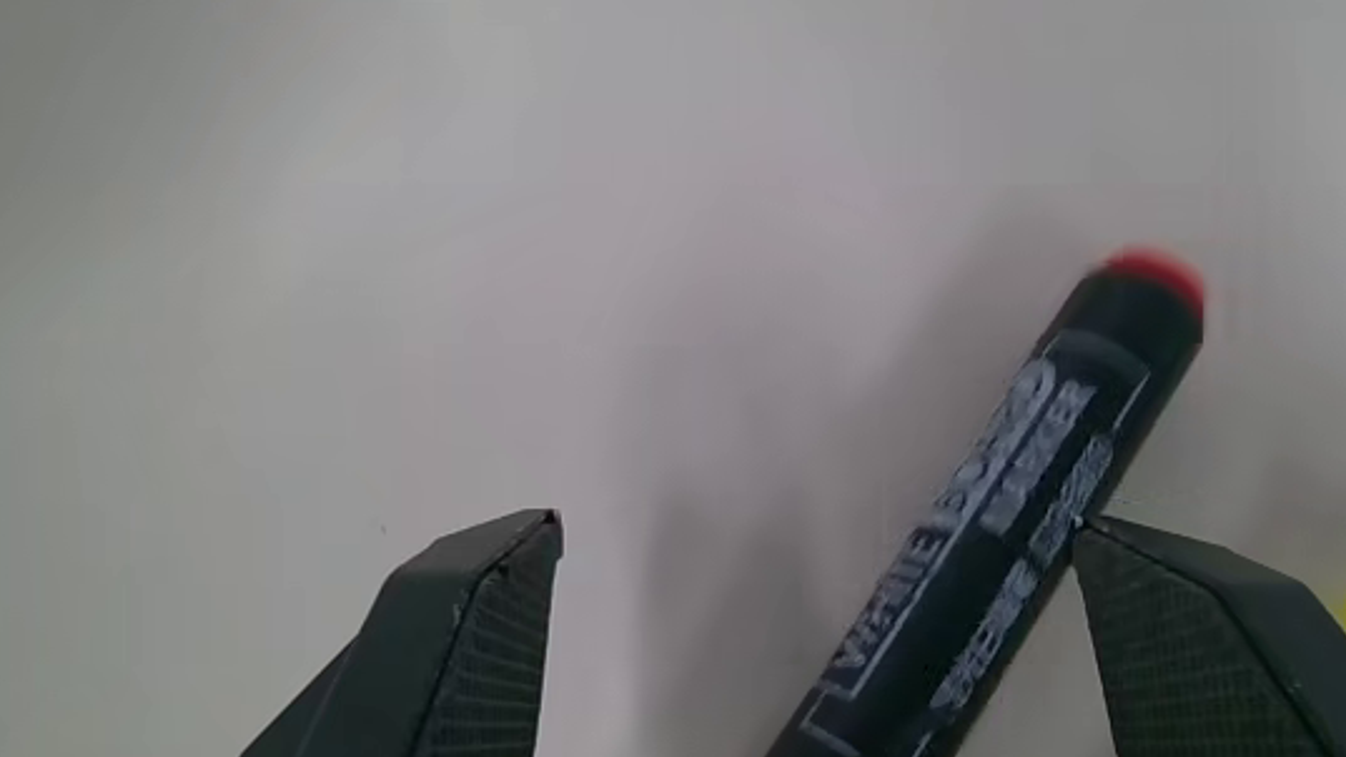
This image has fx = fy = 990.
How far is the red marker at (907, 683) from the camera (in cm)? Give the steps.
Real span ≈ 1.8 cm
Opposite edges: (839, 639), (972, 725)
Apparent span = √((972 - 839)² + (725 - 639)²) = 158 px
Depth = focal length × real span / apparent span = 990 × 1.8 / 158 = 11.3 cm
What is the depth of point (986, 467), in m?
0.123
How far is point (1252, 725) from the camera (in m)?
0.068
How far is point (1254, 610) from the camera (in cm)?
7.3
